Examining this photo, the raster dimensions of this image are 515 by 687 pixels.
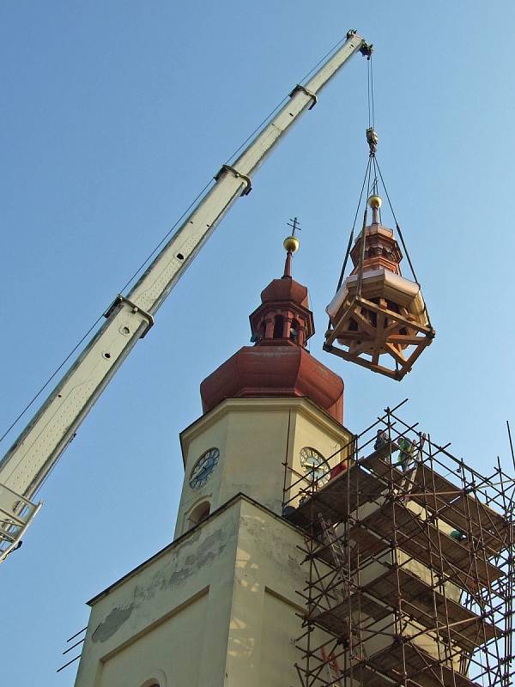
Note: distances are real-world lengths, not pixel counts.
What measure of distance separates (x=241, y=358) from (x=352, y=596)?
8.70 m

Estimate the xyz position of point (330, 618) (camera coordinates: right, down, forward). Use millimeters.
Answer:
(1241, 4652, 21594)

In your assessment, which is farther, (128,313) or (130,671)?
(130,671)

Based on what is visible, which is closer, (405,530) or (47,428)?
(47,428)

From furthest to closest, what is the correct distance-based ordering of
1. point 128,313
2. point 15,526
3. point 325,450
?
point 325,450
point 128,313
point 15,526

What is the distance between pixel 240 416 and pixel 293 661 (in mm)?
6783

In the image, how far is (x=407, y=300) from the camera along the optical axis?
23.6 m

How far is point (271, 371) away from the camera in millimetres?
28438

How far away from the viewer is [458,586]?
2278cm

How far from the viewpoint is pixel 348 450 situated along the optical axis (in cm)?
2741

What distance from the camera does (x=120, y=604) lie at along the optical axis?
2452cm

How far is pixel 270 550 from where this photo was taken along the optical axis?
2286cm

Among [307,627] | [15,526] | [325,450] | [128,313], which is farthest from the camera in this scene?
[325,450]

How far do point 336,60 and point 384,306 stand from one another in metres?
6.78

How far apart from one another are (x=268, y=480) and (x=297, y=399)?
241 cm

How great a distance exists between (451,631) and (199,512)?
20.8ft

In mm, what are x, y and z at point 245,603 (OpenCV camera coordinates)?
(-197, 4422, 21750)

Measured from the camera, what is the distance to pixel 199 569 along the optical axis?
23.0 metres

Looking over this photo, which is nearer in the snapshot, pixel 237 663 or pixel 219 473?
pixel 237 663

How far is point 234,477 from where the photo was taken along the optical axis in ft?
84.5

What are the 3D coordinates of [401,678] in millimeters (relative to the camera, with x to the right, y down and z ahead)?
(2348, 5475, 20859)

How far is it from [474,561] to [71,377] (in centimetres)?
916

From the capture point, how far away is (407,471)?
918 inches
